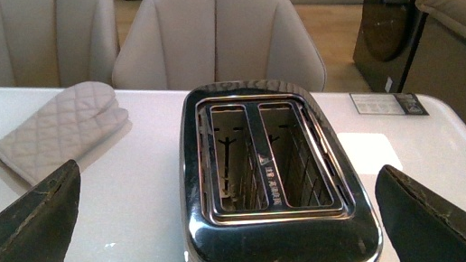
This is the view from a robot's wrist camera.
### Which way in the onboard image, up or down, gets the tool pointing at the toaster located at (283, 232)?
down

### In the left-right direction, how far is the toaster located at (283, 232) from the fingers, in centimeters?
right: 5.5

### Let me know the depth of the toaster located at (283, 232). (Unit: centimeters) Number only.
26.7

